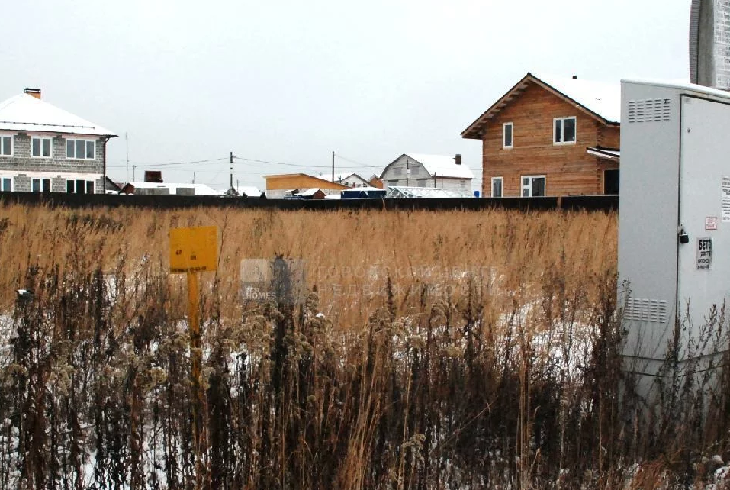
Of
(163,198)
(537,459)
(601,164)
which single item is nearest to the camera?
(537,459)

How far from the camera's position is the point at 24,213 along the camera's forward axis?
13.8 m

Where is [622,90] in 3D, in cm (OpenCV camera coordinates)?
(156, -93, 472)

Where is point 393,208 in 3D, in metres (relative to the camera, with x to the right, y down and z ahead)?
(0.75, -0.92, 19.95)

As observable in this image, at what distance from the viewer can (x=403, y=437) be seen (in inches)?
150

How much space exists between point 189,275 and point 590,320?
105 inches

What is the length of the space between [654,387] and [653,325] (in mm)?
362

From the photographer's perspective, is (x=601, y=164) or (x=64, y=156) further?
(x=64, y=156)

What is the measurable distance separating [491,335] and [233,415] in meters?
2.23

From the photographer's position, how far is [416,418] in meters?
3.94

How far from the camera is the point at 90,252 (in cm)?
867

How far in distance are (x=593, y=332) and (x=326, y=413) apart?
6.46ft

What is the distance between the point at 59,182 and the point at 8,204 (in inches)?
1587

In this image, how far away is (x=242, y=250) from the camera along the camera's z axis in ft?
31.9

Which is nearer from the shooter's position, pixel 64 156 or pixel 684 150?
pixel 684 150

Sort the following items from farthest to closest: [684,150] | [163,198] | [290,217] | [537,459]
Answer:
[163,198] > [290,217] > [684,150] > [537,459]

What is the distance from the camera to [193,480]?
10.6ft

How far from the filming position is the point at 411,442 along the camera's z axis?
3.33 metres

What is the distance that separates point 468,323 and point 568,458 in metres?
1.05

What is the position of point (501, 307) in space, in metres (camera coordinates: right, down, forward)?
(1.25, 0.57, 7.06)

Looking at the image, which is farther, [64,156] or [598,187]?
[64,156]

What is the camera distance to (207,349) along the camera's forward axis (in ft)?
13.3

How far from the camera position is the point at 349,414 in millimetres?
3626
